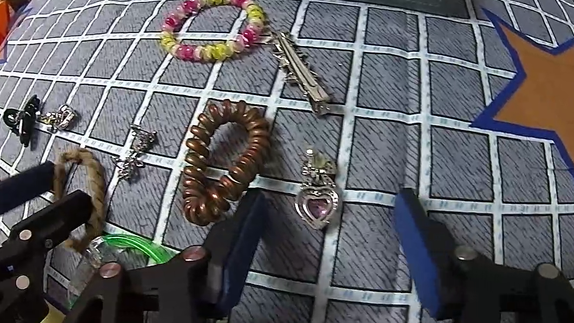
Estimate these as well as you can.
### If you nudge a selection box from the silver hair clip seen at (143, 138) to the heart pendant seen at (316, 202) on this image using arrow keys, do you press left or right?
right

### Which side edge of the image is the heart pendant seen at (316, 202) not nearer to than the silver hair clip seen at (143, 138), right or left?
left

